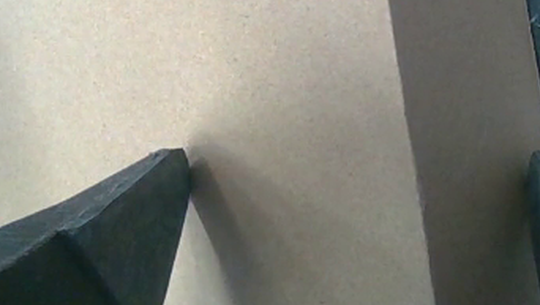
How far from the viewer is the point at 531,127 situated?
147mm

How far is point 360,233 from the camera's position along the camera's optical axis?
0.413 feet

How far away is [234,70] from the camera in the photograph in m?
0.142

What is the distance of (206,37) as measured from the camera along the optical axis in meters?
0.146

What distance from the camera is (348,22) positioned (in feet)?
0.397

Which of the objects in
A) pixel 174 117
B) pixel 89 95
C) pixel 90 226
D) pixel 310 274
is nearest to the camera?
pixel 90 226

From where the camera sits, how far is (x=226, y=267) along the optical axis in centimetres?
15.3

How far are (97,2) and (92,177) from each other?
45 millimetres

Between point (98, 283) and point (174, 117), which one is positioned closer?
point (98, 283)

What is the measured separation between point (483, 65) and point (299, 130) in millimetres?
40

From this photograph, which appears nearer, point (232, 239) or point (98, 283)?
point (98, 283)

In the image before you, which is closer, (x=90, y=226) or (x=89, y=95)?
(x=90, y=226)

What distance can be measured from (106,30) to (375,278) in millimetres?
90

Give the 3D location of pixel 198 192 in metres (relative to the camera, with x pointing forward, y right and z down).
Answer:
(0.156, -0.015, 0.008)

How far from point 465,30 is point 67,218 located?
3.13 inches

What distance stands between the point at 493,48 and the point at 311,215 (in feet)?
0.170

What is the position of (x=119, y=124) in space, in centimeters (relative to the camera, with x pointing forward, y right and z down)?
(17.3, -3.5, -0.7)

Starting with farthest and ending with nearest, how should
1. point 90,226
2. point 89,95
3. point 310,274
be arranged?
point 89,95 > point 310,274 > point 90,226

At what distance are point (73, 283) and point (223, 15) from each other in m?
0.063

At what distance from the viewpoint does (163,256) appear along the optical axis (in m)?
0.141

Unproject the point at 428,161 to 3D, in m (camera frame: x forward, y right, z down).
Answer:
(0.119, 0.028, 0.002)

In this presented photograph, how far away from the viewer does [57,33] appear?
0.611 ft

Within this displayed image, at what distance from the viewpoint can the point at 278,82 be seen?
134 mm
